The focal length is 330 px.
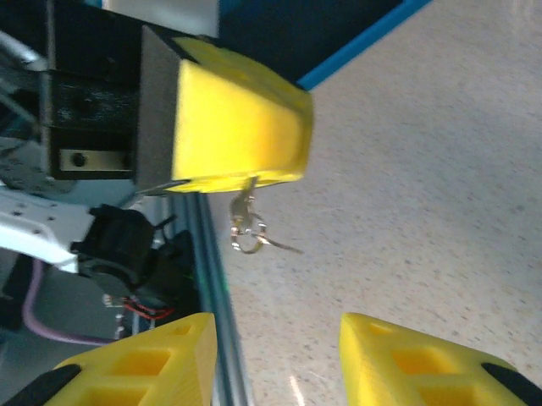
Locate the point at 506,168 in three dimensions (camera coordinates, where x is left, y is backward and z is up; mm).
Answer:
(-224, -313, 36)

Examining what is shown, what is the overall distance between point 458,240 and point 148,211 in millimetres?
543

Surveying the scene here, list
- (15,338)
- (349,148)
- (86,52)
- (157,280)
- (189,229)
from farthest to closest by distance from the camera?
(15,338)
(189,229)
(349,148)
(157,280)
(86,52)

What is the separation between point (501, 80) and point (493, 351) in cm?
30.4

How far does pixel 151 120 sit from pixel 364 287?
269mm

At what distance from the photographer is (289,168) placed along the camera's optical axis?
9.3 cm

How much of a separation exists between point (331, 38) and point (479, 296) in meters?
0.536

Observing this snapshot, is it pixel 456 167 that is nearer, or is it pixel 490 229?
pixel 490 229

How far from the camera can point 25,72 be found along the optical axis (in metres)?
0.171

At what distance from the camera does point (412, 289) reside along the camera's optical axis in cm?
29.4

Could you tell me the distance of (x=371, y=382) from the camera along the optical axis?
2.56 inches

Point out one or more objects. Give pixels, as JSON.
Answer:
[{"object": "key", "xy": [248, 227]}]

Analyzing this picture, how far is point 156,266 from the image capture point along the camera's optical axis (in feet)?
1.305

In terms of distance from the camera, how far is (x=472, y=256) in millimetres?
283

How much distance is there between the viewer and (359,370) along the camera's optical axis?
0.240ft

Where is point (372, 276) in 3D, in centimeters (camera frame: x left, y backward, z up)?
(-9.7, -32.3, -6.8)

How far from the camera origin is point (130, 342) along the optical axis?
7.2cm

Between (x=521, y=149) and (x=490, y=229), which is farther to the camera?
(x=521, y=149)
